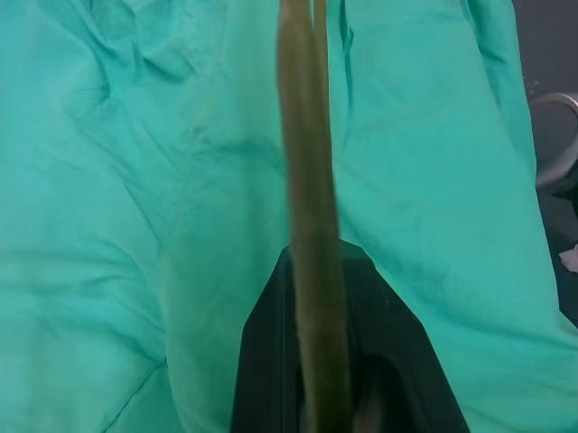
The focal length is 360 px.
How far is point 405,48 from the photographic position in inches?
7.08

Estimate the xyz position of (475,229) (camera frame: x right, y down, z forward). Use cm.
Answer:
(7.6, 0.5, 14.5)

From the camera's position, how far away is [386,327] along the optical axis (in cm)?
6.5

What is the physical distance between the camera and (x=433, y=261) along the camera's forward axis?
0.142 m

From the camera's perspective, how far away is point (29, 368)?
5.43 inches

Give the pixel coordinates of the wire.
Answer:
[307,135]

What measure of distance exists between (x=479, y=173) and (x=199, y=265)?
0.408 feet

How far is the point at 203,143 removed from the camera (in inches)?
6.58

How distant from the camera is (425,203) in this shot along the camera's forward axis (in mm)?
149

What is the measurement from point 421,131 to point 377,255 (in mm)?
63

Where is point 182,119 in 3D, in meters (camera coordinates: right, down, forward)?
(-0.056, -0.052, 0.186)

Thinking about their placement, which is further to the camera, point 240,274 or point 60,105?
point 60,105

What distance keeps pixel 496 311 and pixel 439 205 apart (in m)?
0.047

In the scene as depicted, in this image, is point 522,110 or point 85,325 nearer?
point 85,325

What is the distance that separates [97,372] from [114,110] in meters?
0.133

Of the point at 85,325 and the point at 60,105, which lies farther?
the point at 60,105

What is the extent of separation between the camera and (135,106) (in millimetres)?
195

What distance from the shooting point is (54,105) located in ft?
0.629
